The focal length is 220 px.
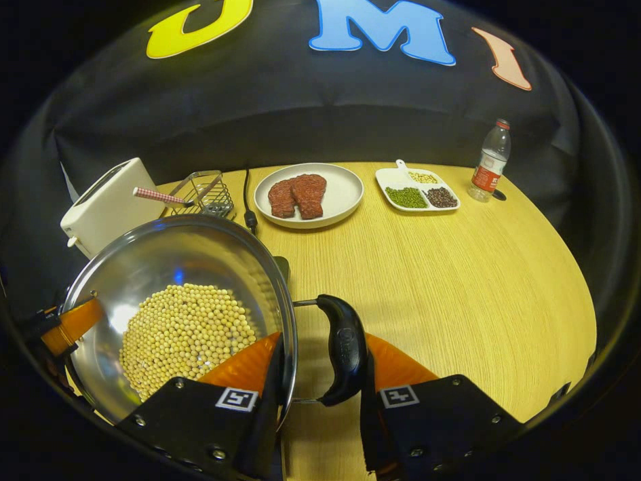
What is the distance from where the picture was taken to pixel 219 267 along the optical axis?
0.196 m

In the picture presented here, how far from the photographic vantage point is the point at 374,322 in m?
0.232

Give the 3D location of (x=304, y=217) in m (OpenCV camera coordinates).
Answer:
(-0.025, -0.042, 0.346)

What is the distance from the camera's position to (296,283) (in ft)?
0.911

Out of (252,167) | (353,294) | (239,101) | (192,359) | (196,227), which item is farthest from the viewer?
(252,167)

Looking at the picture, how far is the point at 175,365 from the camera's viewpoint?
132 millimetres

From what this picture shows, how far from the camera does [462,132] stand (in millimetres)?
408

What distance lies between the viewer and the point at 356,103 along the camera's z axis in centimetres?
38.3

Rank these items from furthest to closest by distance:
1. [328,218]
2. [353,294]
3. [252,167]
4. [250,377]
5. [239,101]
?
[252,167]
[239,101]
[328,218]
[353,294]
[250,377]

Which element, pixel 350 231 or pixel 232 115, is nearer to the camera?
pixel 350 231

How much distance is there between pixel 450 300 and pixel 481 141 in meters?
0.509

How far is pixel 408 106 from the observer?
1.242 feet

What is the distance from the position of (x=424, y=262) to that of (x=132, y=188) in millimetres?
521

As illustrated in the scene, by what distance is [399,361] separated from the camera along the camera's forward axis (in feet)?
0.290

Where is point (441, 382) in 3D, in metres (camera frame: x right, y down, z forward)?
(0.048, 0.063, 0.058)

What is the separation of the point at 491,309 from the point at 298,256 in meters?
0.293

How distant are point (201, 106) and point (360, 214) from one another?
1.499 feet

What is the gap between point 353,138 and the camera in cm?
45.3

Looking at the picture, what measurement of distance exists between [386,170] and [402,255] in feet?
0.808

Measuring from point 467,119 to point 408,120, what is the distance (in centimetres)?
17.3

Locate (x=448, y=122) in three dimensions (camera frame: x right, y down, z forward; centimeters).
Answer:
(31.6, -32.9, 39.4)

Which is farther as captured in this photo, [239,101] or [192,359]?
[239,101]

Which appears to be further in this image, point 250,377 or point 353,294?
point 353,294
